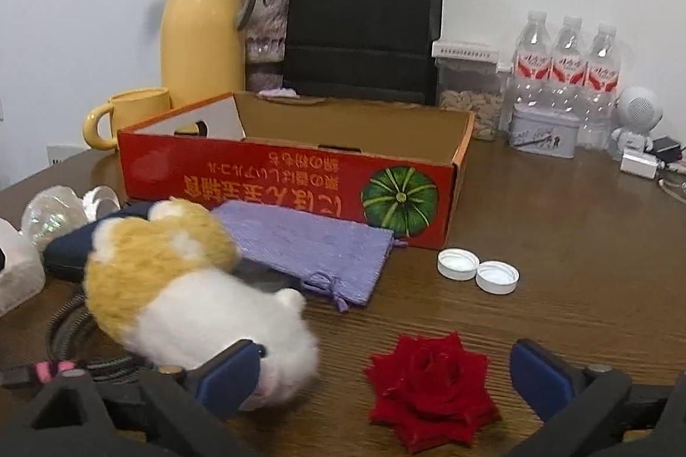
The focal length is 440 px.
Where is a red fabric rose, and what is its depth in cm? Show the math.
Position in the image: (430, 389)
Opposite edges: (375, 399), (485, 383)
Apparent span = √((485 - 375)² + (399 - 383)²) = 111 px
Real span ≈ 4.9 cm
Depth = focal length · real span / apparent span = 440 · 4.9 / 111 = 19.4 cm
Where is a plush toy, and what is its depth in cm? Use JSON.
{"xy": [192, 291], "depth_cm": 17.3}
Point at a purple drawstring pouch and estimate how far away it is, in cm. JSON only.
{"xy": [311, 249], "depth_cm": 30.0}
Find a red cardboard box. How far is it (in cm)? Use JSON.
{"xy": [293, 178], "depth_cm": 34.6}
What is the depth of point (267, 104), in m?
0.56
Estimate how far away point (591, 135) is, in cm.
70.5
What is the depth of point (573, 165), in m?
0.61
